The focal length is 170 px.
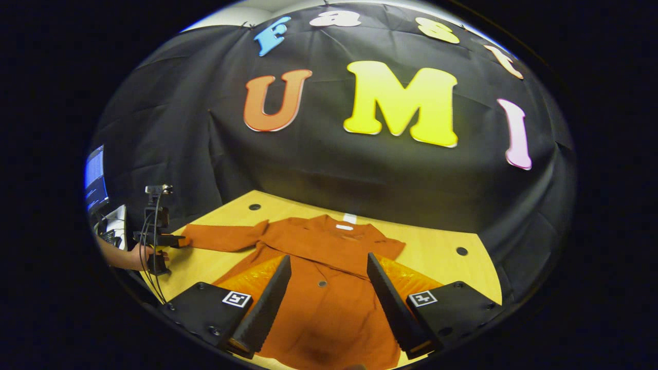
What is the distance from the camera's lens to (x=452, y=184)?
1.448ft

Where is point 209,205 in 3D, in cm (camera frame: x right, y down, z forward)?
(-69.0, 10.6, 76.5)

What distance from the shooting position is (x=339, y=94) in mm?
462

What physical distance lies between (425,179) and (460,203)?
0.652ft

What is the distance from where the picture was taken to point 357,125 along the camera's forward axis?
47.8 centimetres

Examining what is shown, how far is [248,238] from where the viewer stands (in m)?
0.446

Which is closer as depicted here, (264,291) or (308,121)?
(264,291)

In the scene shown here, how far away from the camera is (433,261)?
1.298 ft

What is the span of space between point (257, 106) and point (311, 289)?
0.745 m

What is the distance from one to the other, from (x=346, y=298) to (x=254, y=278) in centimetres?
28.5

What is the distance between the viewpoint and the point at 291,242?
45.0 centimetres

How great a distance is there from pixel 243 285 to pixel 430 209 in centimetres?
61.7

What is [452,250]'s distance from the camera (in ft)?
1.425

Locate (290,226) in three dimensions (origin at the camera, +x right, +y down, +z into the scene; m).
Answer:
(-0.133, 0.147, 0.541)

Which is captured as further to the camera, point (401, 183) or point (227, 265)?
point (401, 183)

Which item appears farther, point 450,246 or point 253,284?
point 450,246

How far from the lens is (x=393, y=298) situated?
7.4 centimetres

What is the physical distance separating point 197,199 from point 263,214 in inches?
20.04

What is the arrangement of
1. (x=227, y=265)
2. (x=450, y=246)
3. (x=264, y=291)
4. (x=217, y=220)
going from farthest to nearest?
1. (x=217, y=220)
2. (x=450, y=246)
3. (x=227, y=265)
4. (x=264, y=291)

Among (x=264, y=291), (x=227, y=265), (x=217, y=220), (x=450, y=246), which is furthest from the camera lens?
(x=217, y=220)

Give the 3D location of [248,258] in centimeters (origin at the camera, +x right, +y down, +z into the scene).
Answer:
(-21.8, 21.1, 36.6)

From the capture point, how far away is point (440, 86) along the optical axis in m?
0.333

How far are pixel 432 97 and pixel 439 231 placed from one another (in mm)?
571
